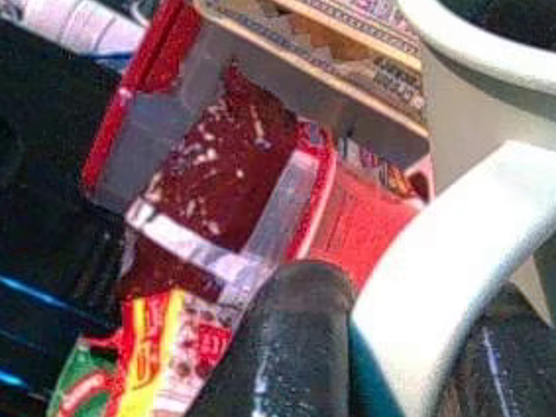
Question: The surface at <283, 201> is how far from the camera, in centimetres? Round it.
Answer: 50 cm.

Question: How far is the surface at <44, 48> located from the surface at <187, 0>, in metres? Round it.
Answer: 0.16 m.

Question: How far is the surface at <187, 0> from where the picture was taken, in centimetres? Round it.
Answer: 60 cm.

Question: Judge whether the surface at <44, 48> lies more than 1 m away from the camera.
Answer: No.

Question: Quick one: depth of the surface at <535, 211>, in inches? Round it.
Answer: 3 in.

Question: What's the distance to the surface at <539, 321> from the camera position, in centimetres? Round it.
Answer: 8 cm.

